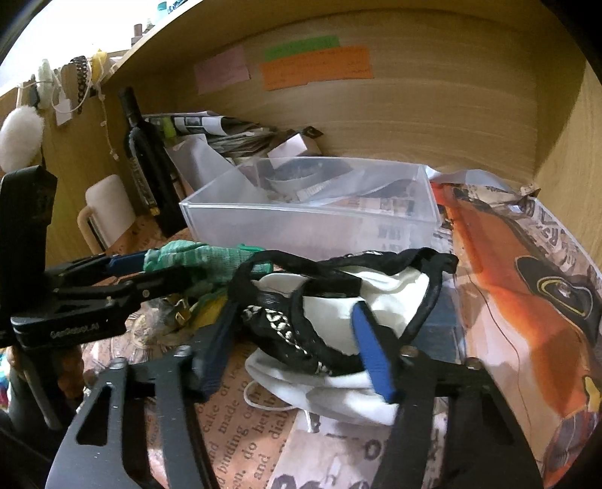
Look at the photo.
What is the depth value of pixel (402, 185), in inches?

11.6

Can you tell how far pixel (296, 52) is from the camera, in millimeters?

306

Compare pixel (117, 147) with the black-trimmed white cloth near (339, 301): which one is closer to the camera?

black-trimmed white cloth near (339, 301)

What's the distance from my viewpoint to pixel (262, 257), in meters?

0.133

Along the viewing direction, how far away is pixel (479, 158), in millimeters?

285

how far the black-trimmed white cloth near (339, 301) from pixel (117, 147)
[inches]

19.8

